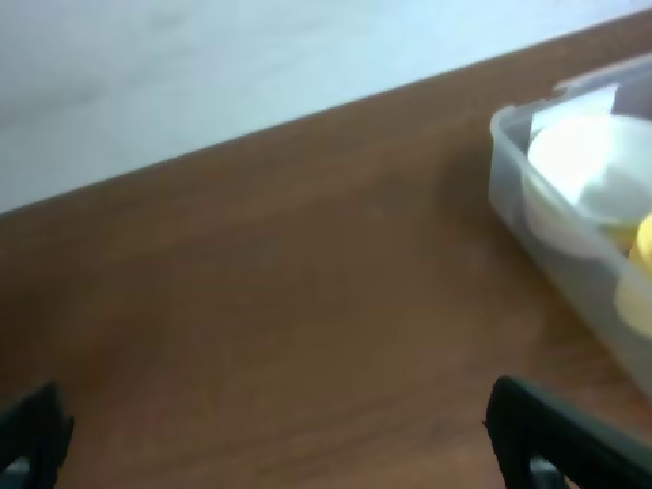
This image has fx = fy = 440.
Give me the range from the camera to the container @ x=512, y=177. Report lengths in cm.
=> 36.6 cm
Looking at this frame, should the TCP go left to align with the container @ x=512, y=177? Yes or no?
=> no
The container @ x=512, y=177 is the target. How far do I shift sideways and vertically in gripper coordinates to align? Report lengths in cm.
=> 19.1 cm to the right; 3.8 cm down
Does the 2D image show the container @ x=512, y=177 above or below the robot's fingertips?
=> above
